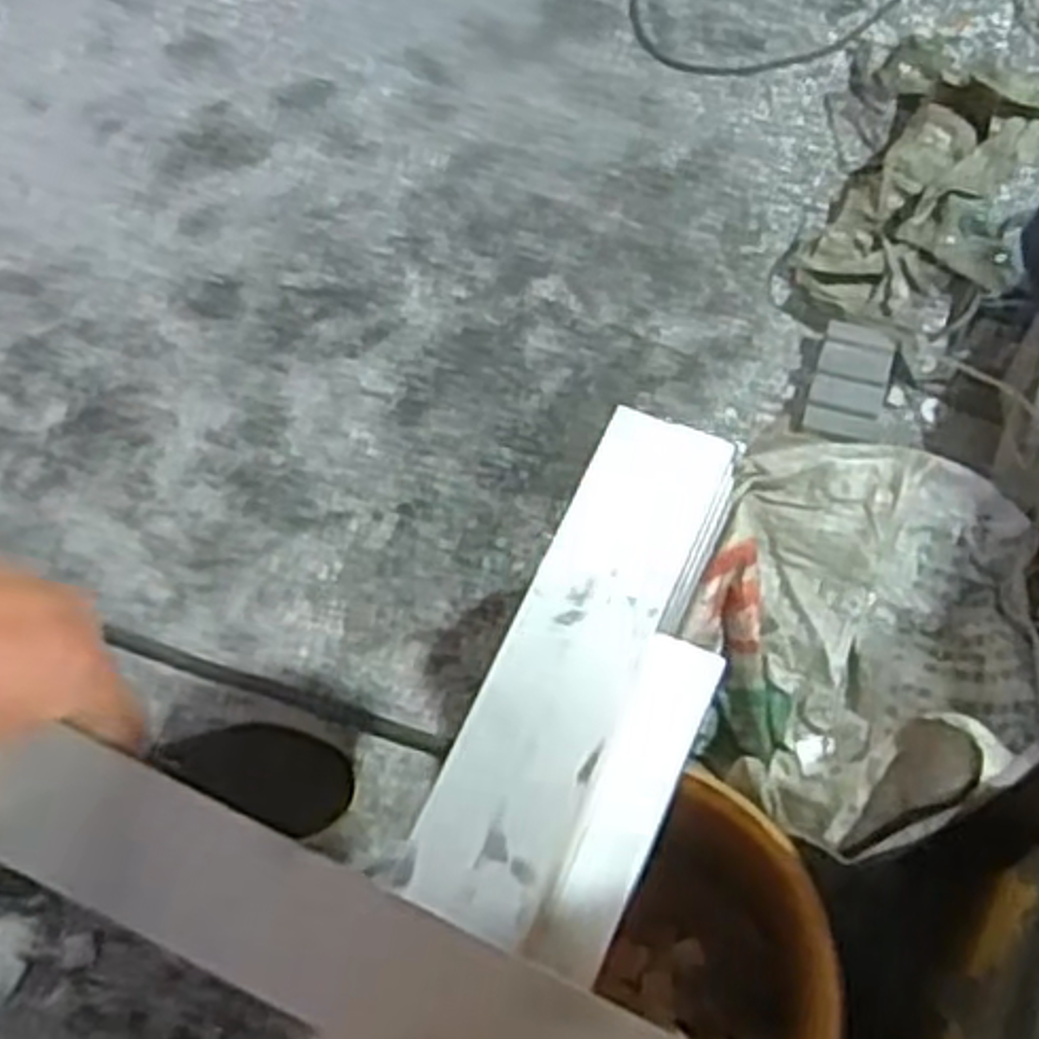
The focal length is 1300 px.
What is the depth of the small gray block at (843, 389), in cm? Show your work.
Opposite edges: (854, 323), (832, 441)
Actual size ≈ 12.4 cm
Size in the image = √((854 - 832)² + (441 - 323)²) = 120 px
Distance from the camera = focal length · actual size / size in the image = 1300 · 12.4 / 120 = 134.3 cm
